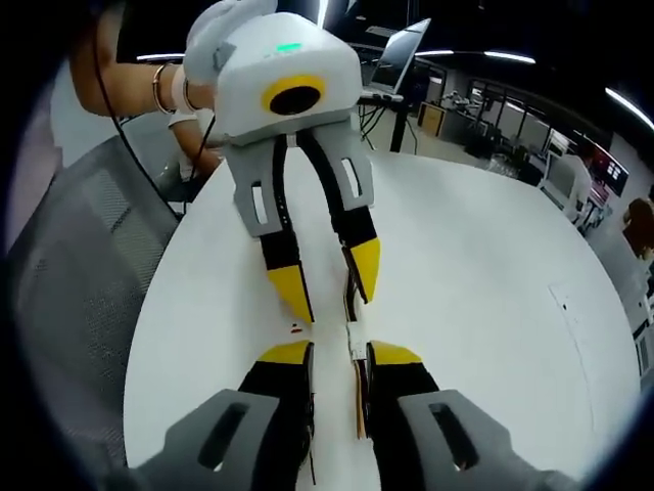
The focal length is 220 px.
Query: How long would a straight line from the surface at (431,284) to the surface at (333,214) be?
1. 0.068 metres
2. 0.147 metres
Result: 2
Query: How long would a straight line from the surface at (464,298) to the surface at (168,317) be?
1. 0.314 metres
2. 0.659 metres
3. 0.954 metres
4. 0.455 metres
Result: 1
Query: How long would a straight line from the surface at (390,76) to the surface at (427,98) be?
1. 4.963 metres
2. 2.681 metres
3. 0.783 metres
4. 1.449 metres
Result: 1
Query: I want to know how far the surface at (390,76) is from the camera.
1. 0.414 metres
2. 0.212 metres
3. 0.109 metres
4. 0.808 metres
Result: 1
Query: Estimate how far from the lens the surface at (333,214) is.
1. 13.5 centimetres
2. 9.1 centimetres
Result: 1
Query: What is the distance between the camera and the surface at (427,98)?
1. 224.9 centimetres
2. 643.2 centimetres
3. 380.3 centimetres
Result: 3
